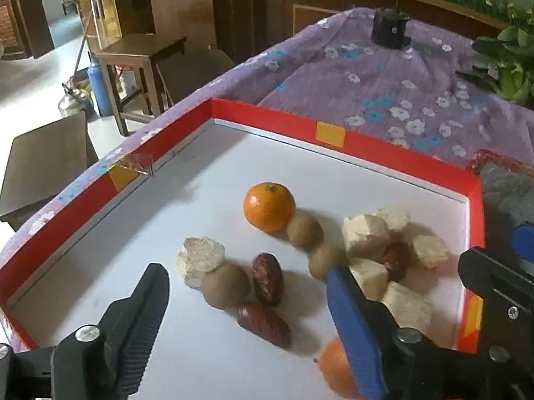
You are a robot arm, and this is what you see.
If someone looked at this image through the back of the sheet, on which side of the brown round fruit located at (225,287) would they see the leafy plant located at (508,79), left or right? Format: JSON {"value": "left"}
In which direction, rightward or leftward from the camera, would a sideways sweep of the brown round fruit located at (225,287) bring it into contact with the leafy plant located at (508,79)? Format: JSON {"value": "rightward"}
